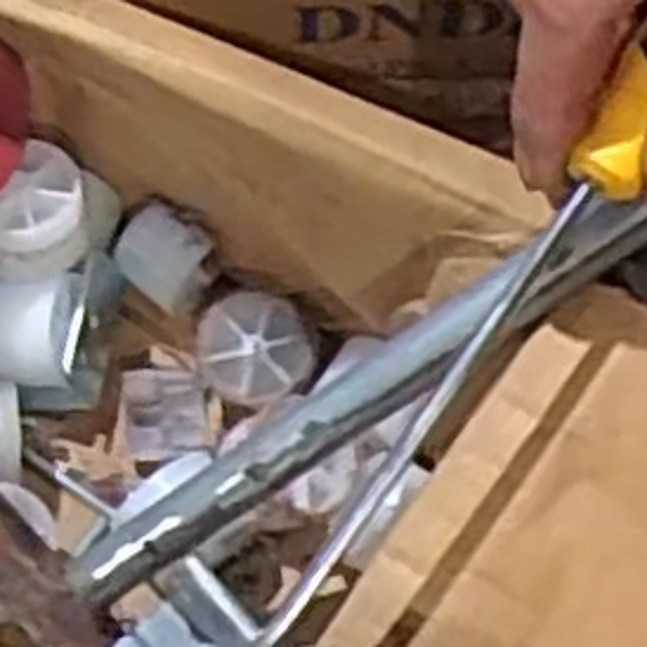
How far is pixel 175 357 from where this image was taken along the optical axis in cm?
46.1

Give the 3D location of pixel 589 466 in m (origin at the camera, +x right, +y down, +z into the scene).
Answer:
(0.063, 0.034, 0.355)

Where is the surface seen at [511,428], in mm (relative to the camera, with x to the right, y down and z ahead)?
(45, 25, 359)

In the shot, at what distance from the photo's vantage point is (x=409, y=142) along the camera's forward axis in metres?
0.372

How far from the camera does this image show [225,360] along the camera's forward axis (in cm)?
44.5

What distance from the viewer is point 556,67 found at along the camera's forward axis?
305mm

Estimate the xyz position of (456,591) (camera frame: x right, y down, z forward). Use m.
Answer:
(0.032, 0.064, 0.353)

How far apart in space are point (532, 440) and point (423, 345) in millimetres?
35

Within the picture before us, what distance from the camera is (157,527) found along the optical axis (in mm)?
378

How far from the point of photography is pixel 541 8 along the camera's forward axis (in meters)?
0.300

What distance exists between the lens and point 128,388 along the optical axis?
45.3 cm

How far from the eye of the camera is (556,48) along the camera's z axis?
0.303 m

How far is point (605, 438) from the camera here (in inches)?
13.96

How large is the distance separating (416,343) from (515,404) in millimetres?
29

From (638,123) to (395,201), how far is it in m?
0.077

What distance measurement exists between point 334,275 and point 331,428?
0.056 meters
